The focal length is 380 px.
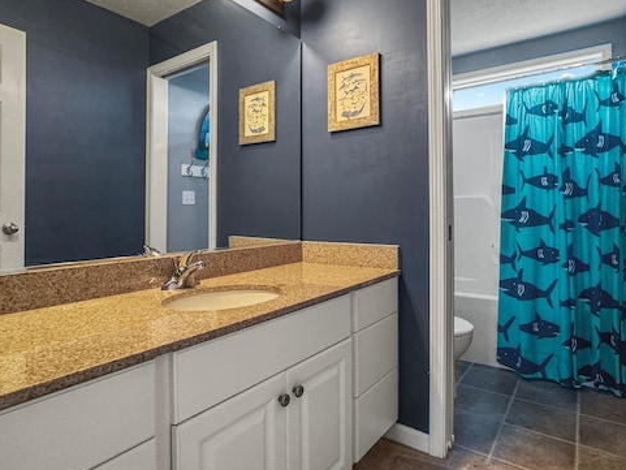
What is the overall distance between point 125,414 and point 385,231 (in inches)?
48.2

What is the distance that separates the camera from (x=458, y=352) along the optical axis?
2043 millimetres

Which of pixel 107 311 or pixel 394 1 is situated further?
pixel 394 1

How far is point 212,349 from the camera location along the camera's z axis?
2.92 ft

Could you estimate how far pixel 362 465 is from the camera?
61.6 inches

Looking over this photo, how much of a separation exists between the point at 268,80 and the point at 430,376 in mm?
1573

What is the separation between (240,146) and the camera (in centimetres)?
182

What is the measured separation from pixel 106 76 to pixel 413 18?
1.22m

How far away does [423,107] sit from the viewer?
1573 millimetres

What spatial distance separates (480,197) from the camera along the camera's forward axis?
2.69m

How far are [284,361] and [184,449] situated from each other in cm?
34

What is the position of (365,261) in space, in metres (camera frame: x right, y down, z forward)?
(0.24, 0.12, 1.75)

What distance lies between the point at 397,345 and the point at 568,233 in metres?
1.41

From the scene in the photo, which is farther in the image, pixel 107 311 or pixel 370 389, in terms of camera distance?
pixel 370 389

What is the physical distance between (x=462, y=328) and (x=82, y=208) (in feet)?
6.30

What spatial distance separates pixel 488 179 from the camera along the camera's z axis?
8.69 feet

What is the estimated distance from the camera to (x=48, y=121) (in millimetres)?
1087

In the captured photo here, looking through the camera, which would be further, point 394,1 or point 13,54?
point 394,1

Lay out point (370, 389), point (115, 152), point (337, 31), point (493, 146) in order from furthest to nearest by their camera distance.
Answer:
point (493, 146) > point (337, 31) > point (370, 389) > point (115, 152)

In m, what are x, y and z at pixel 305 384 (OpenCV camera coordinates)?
(-0.02, 0.45, 1.17)

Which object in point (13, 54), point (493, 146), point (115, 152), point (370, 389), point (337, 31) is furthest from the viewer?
point (493, 146)

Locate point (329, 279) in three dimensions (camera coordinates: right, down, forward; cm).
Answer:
(7, 17, 146)

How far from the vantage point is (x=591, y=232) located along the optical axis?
2196mm
